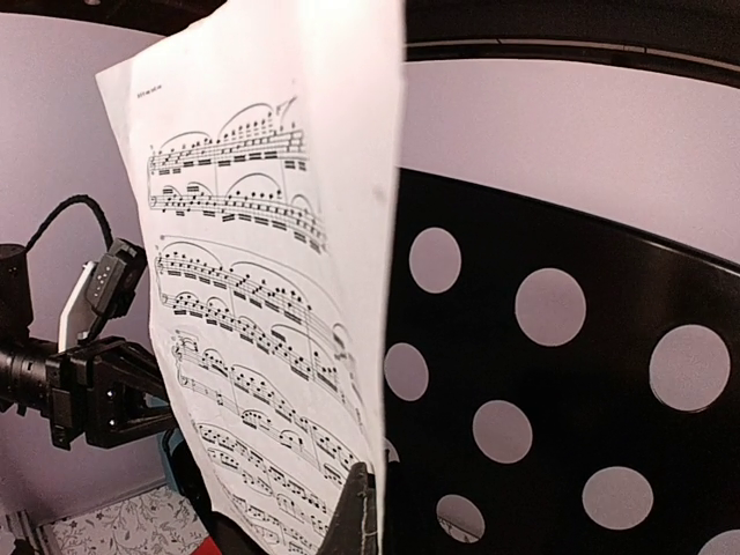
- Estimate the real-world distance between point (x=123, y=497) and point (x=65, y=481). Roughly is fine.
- 0.14 m
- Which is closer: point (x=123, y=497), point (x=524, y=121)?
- point (x=524, y=121)
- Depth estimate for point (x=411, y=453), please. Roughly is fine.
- 0.14 m
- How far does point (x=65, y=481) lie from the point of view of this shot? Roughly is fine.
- 0.57 m
